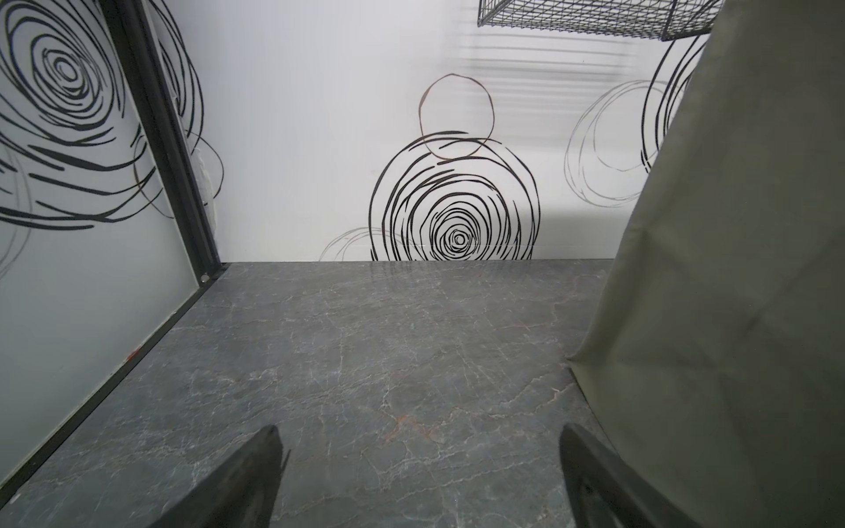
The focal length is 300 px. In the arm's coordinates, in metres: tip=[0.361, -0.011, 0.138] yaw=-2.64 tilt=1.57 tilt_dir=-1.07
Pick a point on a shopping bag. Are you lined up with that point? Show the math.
Shopping bag: at (731, 274)
Going straight down, the gripper lands: below the image
Gap right in the image ≈ 0.174 m
Gap up in the image ≈ 0.084 m
Image right, in the arm's axes = (cos(yaw), sin(yaw)) = (cos(-2.64), sin(-2.64)) = (-0.877, -0.481)
Image up, in the arm's axes = (-sin(yaw), cos(yaw)) = (0.481, -0.877)
Move = gap right × image right + gap up × image up = 0.174 × (-0.877, -0.481) + 0.084 × (0.481, -0.877) = (-0.112, -0.157) m
Goal = tip + move = (0.361, -0.011) + (-0.112, -0.157) = (0.249, -0.168) m
Distance to move = √((-0.112)² + (-0.157)²) = 0.193 m
Lined up (within 0.02 m)? 0.193 ≥ 0.02, so no
